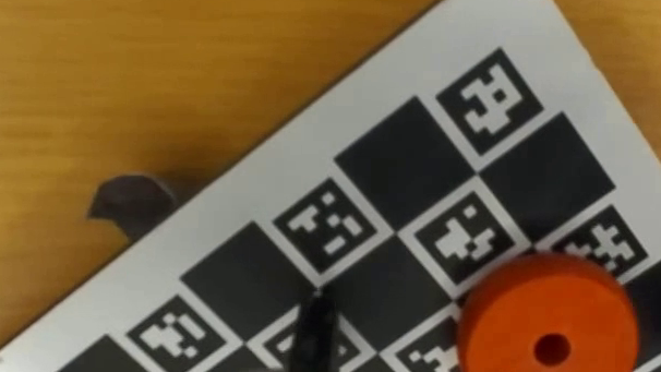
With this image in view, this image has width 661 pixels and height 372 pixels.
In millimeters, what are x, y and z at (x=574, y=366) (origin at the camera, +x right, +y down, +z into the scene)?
(50, 37, 159)

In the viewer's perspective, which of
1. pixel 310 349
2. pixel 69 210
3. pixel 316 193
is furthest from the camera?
pixel 69 210

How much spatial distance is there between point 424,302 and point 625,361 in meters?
0.043

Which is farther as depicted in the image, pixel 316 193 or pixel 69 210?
pixel 69 210

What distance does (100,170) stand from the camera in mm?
179

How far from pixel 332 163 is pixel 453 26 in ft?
0.112

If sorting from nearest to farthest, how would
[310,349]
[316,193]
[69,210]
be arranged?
[310,349] < [316,193] < [69,210]

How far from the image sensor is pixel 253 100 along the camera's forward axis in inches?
6.82

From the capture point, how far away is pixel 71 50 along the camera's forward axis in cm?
17.2

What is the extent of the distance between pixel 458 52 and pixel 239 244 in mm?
57

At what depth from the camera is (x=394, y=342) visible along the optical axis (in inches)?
6.67

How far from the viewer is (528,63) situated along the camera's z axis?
0.148 metres

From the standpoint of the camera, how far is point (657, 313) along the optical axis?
0.167 metres

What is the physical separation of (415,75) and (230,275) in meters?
0.055

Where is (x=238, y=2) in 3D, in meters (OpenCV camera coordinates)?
(-0.019, -0.037, 0.167)

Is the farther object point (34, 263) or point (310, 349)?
point (34, 263)

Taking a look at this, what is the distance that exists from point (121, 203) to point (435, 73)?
6.9cm

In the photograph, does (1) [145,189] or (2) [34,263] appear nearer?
(1) [145,189]

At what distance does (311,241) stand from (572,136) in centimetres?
5.5

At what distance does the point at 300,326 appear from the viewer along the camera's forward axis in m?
0.144

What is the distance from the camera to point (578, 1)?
165mm

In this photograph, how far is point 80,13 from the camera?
169 mm

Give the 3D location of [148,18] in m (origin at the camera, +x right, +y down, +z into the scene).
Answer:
(-0.037, -0.034, 0.169)
